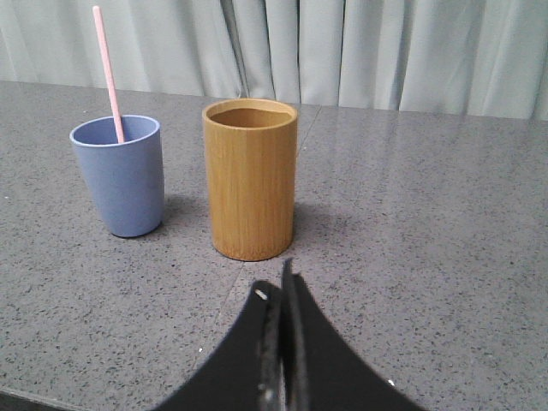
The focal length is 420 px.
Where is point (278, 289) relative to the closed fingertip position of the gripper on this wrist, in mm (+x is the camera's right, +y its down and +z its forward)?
(-1, -8, -10)

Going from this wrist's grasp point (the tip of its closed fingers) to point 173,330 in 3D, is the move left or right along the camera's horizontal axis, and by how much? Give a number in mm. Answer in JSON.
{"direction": "left", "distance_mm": 77}

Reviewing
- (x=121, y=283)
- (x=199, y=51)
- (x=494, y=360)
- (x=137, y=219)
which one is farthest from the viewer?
(x=199, y=51)

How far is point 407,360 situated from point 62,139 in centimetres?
58.3

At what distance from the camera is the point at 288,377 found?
9.5 centimetres

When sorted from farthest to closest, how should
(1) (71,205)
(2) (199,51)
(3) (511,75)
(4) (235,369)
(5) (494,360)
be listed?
(2) (199,51)
(3) (511,75)
(1) (71,205)
(5) (494,360)
(4) (235,369)

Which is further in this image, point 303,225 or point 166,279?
point 303,225

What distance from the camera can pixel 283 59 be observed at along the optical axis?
0.765 m

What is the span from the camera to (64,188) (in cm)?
51.3

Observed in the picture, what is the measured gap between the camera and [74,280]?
0.371 m

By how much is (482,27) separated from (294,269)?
545 millimetres

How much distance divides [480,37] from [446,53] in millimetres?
55

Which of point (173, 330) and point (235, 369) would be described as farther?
point (173, 330)

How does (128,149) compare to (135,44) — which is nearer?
(128,149)

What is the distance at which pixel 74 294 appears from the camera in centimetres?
35.5

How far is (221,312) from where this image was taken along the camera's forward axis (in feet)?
1.099

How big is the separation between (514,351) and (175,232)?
1.015 ft

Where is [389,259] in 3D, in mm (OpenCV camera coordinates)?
(109, 59, 393)

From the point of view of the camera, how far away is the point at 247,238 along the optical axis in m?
0.377

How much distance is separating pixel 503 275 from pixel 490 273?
1.1 cm

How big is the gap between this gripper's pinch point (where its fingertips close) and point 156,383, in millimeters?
204

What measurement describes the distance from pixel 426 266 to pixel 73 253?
32.9 cm

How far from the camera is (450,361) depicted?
0.294 meters

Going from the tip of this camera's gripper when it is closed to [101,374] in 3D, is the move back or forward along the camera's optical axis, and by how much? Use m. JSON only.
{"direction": "forward", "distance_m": 0.171}

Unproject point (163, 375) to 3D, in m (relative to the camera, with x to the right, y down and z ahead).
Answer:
(-0.072, 0.121, 0.286)

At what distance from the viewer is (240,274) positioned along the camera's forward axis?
375mm

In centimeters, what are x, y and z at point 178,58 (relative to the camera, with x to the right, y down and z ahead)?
(-17.9, -26.4, 81.7)
